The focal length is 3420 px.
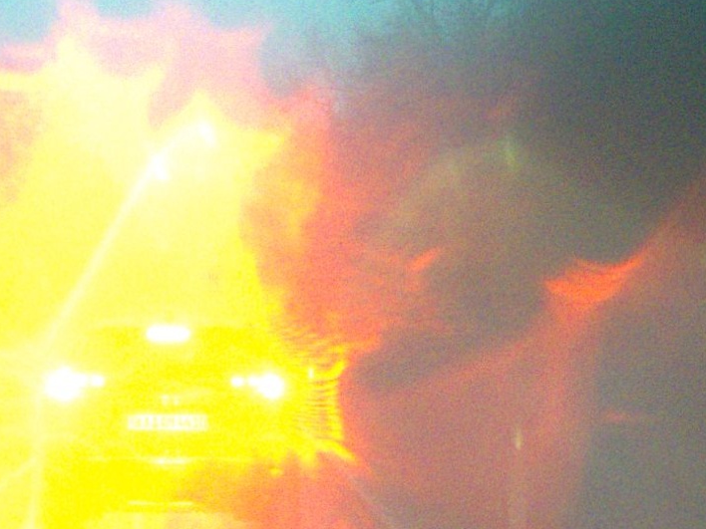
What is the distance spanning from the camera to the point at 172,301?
21.3 meters

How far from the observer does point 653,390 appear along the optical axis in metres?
24.1

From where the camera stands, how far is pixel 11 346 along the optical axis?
833 inches

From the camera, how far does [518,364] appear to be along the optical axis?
79.5 feet

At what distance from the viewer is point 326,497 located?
21.3 metres

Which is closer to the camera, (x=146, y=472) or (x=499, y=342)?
(x=146, y=472)

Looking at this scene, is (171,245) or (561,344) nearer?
(171,245)

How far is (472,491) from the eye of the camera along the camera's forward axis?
79.3 ft

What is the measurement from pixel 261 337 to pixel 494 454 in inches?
134

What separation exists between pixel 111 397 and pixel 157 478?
1.87 feet

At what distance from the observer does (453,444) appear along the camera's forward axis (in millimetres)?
24179

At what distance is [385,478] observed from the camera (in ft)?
69.8

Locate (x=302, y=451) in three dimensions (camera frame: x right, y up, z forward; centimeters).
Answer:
(-31, -116, 2126)

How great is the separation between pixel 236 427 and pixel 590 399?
381 centimetres

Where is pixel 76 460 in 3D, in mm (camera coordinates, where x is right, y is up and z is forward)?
(-1719, -1210, 21176)

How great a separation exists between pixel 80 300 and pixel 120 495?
4.04 ft

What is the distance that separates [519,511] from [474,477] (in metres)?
0.39

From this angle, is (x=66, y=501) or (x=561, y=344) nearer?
(x=66, y=501)

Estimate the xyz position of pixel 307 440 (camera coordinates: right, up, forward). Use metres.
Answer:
(-0.28, -1.09, 21.27)

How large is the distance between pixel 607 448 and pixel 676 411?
1.78 feet

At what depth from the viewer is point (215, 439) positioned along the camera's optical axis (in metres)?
21.2
